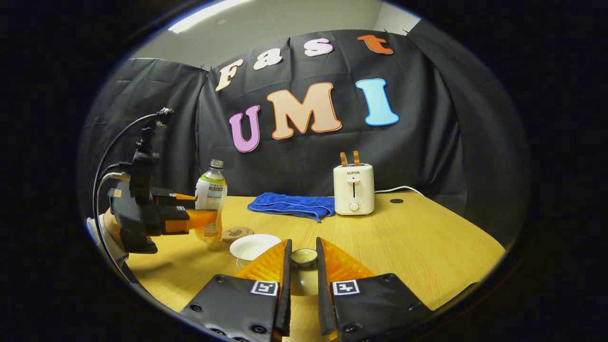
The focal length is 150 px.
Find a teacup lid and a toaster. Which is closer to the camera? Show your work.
Teacup lid: pixel (304, 256), depth ≈ 11.7 cm
Toaster: pixel (353, 188), depth ≈ 42.1 cm
Depths: 11.7 < 42.1
Closer: teacup lid
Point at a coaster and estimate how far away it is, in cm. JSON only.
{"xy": [236, 234], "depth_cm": 34.0}
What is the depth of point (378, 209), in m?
0.455
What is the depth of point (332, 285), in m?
0.061
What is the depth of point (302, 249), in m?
0.127
